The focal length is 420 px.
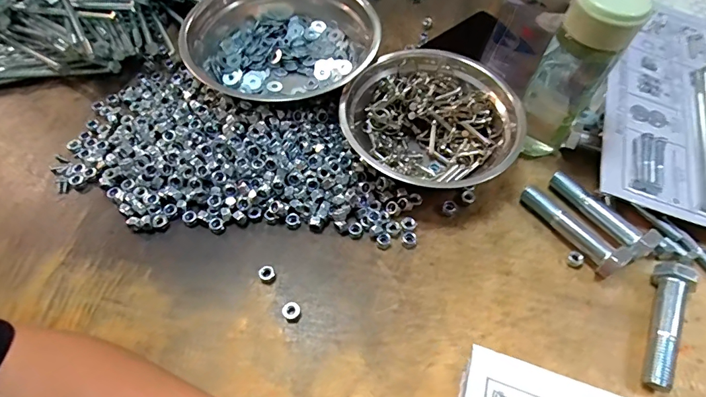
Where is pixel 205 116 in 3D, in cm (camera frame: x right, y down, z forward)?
(-17.3, -9.6, 48.8)

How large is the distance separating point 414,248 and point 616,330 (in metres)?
0.214

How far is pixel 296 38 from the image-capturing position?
2.000 feet

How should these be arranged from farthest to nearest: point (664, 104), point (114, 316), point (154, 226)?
1. point (664, 104)
2. point (154, 226)
3. point (114, 316)

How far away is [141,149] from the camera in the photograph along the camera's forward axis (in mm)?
492

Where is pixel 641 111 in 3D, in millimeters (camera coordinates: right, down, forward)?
(360, -108, 518)

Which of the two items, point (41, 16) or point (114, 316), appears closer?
point (114, 316)

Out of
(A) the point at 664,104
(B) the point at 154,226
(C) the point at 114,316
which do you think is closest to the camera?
(C) the point at 114,316

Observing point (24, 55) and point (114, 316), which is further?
point (24, 55)

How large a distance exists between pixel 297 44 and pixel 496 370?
0.498 meters

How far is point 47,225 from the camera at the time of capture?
46.1 cm

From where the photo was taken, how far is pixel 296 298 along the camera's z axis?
42.2cm

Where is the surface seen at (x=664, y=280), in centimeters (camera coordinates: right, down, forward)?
(31.6, 8.3, 42.3)

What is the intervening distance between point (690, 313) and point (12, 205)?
741 mm

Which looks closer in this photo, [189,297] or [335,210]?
[189,297]

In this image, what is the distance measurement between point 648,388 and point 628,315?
6.9 centimetres

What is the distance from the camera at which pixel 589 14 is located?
0.379m

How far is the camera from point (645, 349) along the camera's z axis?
0.401 metres

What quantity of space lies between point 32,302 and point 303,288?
0.892 ft

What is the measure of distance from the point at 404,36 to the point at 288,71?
0.195m

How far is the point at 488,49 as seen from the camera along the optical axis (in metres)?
0.534

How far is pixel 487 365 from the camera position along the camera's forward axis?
33.8 centimetres

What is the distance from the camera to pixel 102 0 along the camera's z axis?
2.044 ft
